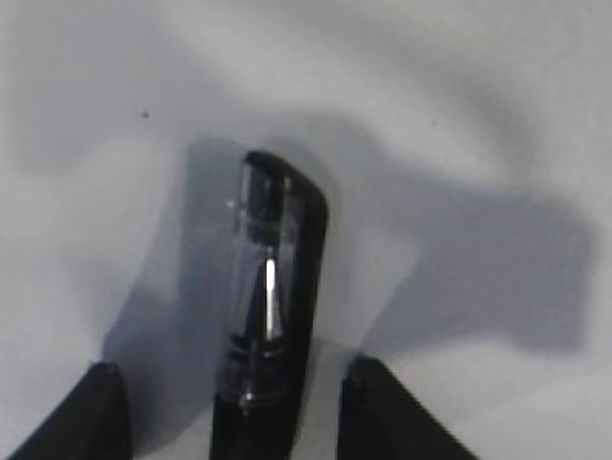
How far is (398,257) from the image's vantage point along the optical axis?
114mm

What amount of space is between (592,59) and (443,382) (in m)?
0.052

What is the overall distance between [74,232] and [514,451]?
78 mm

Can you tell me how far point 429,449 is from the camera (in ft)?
0.297

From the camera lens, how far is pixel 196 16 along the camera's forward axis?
0.334 ft

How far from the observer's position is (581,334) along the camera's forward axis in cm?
11.9

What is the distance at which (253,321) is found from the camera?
0.110 metres

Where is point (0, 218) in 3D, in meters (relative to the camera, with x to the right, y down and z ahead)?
(-0.045, -0.002, 0.109)

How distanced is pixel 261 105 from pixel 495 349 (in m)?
0.052

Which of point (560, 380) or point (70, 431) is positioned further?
point (560, 380)

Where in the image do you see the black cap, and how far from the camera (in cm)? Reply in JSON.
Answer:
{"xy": [265, 301], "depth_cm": 10.9}

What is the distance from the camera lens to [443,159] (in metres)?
0.110

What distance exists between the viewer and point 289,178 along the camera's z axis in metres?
0.104

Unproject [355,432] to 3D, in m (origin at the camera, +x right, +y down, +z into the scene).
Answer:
(0.007, 0.028, 0.107)

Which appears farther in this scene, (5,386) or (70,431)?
(5,386)

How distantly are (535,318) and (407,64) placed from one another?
44 mm

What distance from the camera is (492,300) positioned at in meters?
0.117
